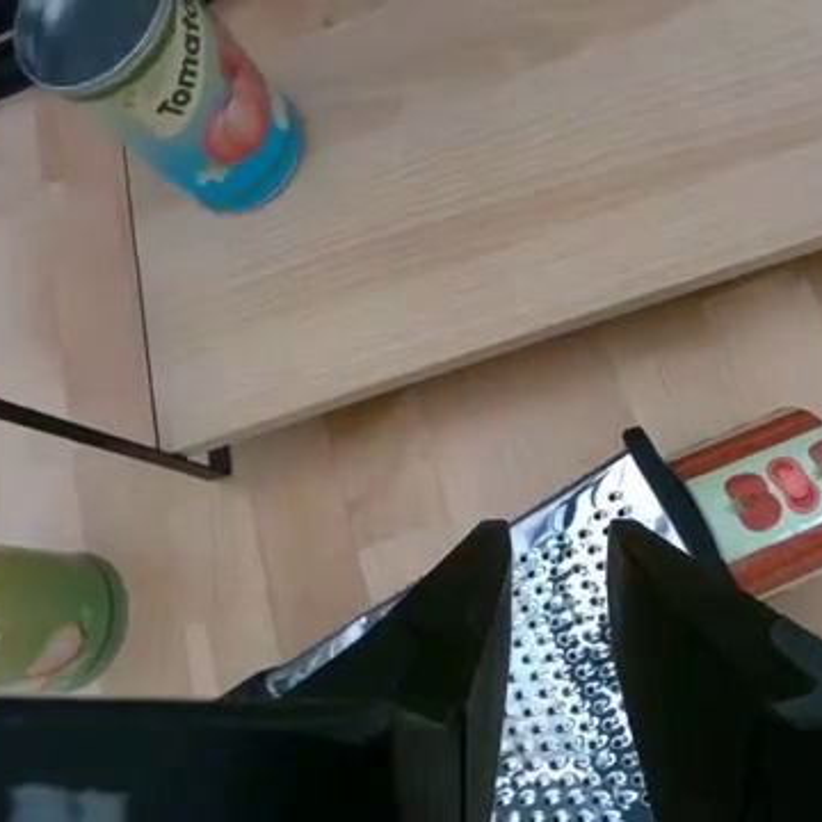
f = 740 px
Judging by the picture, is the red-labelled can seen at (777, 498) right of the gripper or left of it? Right
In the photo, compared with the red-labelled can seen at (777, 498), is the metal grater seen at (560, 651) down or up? Down
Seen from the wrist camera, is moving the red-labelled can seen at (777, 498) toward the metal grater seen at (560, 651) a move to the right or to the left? Left
